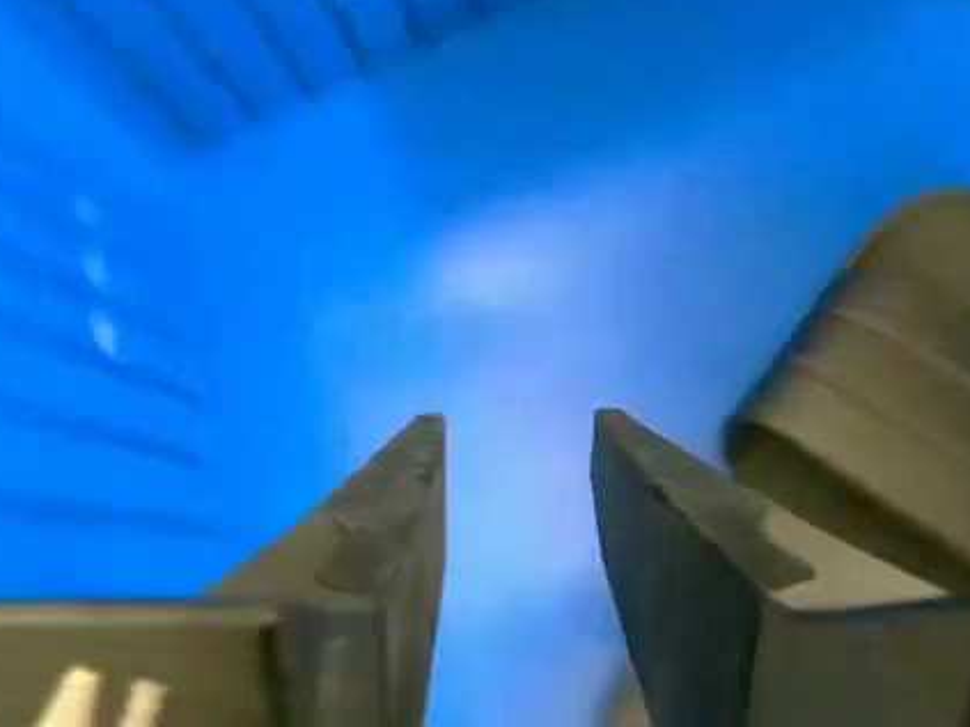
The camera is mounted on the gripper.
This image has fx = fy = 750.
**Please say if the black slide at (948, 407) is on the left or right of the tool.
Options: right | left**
right

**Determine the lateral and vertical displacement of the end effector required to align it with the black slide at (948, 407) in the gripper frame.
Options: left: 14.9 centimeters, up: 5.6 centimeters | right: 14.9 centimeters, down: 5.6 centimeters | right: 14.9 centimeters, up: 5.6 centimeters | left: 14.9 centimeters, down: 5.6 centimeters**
right: 14.9 centimeters, down: 5.6 centimeters

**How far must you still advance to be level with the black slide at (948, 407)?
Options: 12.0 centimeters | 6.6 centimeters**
12.0 centimeters

